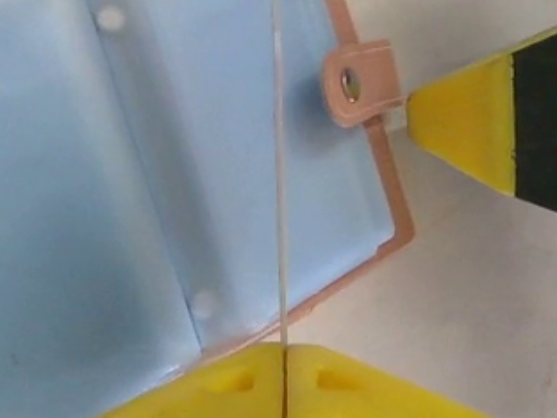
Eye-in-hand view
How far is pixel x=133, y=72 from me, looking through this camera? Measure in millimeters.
Looks like 164mm.
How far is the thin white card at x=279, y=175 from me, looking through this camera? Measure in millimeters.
Looks like 190mm.
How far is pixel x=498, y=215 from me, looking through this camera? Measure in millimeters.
Looks like 265mm.
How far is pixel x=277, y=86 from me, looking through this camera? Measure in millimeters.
Looks like 190mm.
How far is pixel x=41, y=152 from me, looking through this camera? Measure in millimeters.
Looks like 151mm.
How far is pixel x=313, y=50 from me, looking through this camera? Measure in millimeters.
Looks like 200mm.
